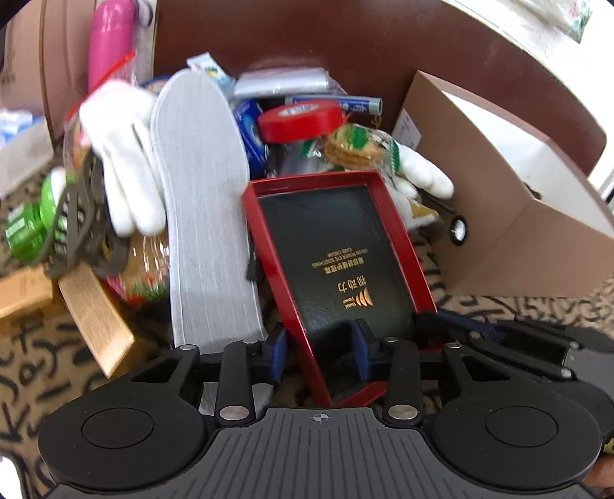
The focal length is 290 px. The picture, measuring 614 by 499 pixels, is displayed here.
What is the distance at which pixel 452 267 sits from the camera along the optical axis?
0.234 m

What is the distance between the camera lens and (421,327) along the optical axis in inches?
7.08

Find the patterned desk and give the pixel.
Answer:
(35, 369)

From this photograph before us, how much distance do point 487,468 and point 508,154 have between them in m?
0.523

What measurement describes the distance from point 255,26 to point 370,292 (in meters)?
0.340

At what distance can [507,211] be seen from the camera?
170mm

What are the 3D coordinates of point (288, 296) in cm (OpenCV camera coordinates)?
(-1.5, 1.7, 14.0)

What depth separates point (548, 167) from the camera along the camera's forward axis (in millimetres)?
373

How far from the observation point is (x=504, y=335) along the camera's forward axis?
156 mm

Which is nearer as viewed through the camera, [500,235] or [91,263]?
[91,263]

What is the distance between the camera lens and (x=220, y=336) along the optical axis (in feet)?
0.433

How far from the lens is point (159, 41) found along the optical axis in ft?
0.823

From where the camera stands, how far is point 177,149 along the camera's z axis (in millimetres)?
138

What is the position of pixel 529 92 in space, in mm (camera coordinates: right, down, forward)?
(346, -276, 311)

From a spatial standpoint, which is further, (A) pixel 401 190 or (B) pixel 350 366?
(A) pixel 401 190

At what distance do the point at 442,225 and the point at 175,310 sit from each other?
0.233m

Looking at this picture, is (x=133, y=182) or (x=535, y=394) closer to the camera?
(x=535, y=394)

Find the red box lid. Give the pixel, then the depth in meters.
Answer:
(338, 269), 0.167 meters

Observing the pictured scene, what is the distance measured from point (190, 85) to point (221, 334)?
16.4 cm
